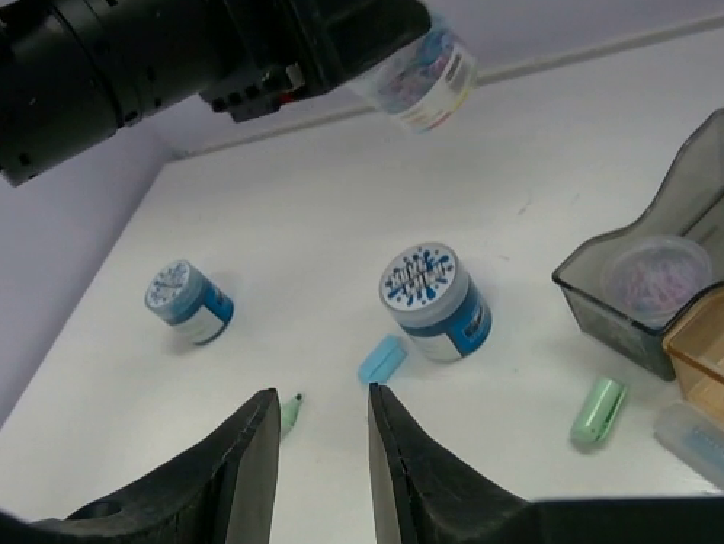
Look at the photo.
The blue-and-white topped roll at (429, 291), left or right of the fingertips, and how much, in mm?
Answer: right: 66 millimetres
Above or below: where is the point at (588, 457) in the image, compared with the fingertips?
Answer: below
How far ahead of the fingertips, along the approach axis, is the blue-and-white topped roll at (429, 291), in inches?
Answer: 7.5 inches
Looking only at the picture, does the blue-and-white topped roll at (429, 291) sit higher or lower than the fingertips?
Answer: higher
